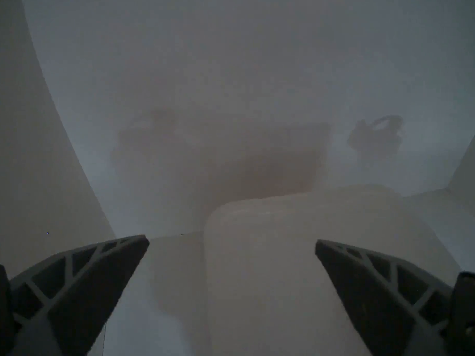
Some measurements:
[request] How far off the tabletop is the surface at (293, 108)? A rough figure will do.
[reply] 30 cm
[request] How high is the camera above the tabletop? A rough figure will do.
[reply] 49 cm
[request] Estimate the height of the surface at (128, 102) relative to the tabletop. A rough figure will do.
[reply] 34 cm
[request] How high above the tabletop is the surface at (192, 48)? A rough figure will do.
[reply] 41 cm
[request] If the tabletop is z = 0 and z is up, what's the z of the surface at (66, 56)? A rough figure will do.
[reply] 42 cm
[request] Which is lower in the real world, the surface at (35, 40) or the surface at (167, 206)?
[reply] the surface at (167, 206)
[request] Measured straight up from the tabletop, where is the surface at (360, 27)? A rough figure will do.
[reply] 44 cm
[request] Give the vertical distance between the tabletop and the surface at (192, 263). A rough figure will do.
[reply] 0 cm
